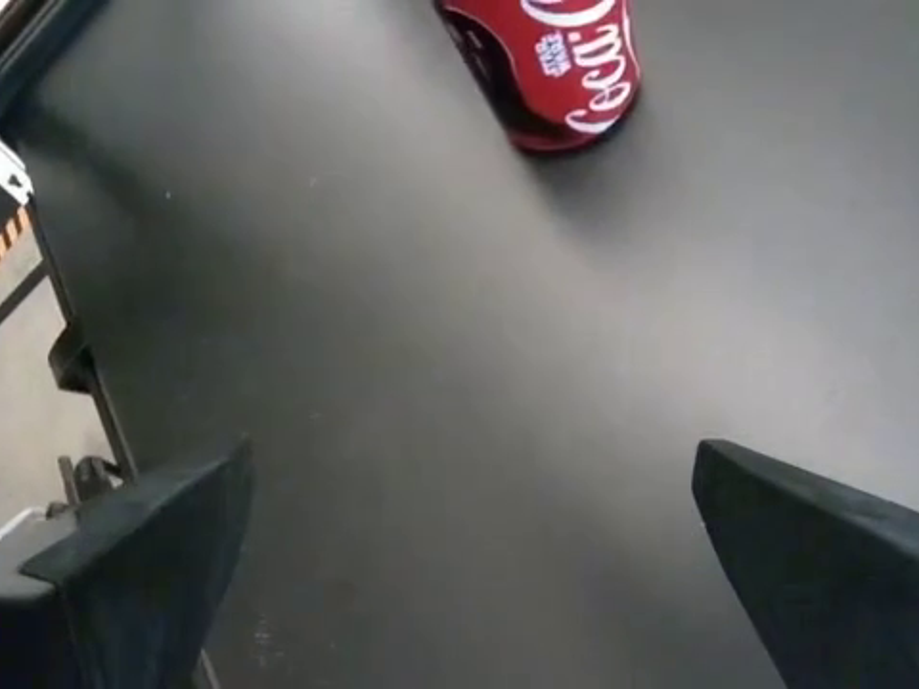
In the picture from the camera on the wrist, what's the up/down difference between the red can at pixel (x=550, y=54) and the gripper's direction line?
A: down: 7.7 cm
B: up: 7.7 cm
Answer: B
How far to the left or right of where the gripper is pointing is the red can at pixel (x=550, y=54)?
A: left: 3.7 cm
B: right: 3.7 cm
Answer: B
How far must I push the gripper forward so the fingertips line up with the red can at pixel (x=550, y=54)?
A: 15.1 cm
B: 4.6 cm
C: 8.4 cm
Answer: A
